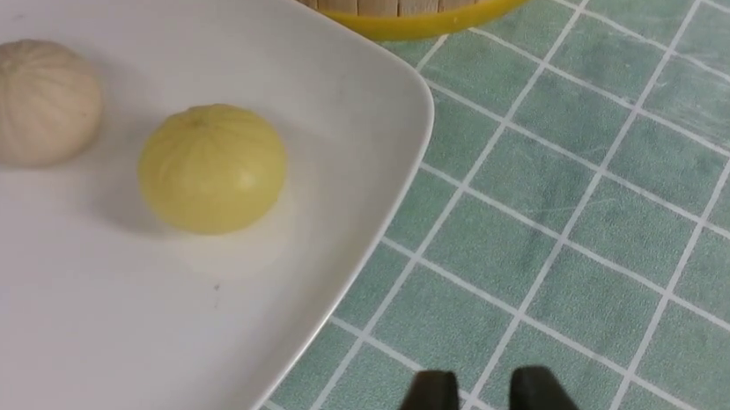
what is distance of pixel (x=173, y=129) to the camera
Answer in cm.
30 cm.
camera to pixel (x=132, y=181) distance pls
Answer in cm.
33 cm.
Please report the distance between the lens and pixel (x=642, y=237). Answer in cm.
32 cm.
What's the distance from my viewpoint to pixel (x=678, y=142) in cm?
34 cm.
